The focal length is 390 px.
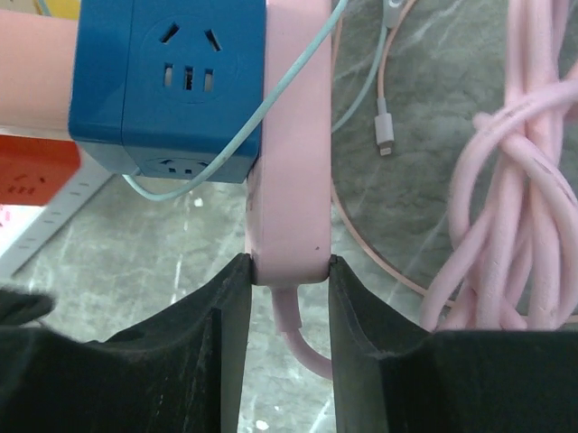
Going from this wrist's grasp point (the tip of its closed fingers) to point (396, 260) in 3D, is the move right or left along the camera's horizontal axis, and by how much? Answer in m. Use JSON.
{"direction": "right", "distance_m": 0.052}

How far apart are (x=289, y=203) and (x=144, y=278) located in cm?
19.0

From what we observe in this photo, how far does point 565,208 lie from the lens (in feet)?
0.34

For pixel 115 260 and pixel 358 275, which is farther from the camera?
pixel 115 260

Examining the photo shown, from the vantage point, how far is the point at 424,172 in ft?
0.62

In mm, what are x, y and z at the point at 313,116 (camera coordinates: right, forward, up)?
(9, 139, 35)

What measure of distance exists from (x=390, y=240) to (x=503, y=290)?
77 mm

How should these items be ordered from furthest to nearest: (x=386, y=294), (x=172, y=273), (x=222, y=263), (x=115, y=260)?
(x=115, y=260) > (x=172, y=273) > (x=222, y=263) > (x=386, y=294)

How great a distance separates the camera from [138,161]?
0.459 ft

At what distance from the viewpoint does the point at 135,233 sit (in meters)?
0.30

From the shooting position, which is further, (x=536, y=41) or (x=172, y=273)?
(x=172, y=273)

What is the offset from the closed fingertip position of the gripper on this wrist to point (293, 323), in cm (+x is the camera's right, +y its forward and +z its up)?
(0.1, 0.2, -2.3)

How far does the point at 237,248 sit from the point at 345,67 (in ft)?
0.41

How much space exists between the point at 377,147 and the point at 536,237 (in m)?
0.10

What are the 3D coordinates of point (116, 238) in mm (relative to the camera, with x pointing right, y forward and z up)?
(-133, 308, -17)

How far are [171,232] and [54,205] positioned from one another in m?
0.11

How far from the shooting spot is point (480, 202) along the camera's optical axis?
0.569 ft

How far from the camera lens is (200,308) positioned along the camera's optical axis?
0.09 m

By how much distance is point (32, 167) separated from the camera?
0.26 m

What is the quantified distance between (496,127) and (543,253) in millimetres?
40

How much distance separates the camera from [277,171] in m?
0.14

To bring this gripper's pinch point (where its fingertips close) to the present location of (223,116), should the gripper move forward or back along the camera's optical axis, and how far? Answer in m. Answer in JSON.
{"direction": "back", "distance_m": 0.021}

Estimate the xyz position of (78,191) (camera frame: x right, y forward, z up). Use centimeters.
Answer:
(-16.4, 31.1, 1.9)

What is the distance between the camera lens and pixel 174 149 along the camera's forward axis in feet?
0.42

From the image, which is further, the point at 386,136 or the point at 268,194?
the point at 386,136

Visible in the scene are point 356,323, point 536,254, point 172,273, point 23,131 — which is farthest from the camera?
point 172,273

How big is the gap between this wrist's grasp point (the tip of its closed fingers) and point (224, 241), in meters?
0.11
